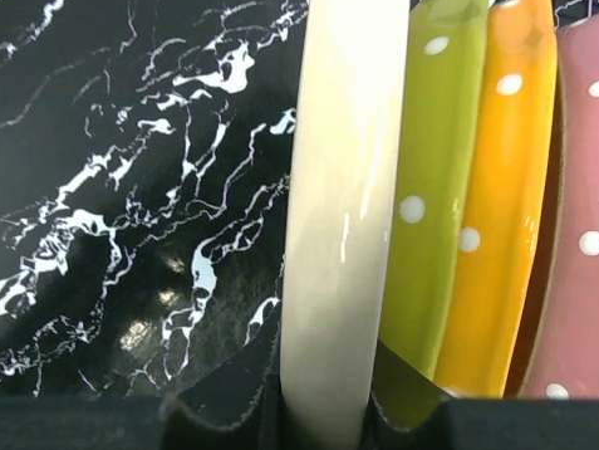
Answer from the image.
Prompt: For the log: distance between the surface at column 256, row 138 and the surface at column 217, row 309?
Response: 11.6 centimeters.

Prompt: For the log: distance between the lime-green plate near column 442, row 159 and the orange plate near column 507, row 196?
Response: 2.1 centimeters.

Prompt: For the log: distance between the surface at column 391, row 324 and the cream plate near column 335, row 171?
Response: 8.1 centimeters.

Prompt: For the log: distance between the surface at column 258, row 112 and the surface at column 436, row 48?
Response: 20.3 centimeters.

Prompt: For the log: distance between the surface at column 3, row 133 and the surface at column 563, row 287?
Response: 33.7 centimeters.

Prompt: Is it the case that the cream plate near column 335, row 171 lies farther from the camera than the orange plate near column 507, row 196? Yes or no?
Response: No.

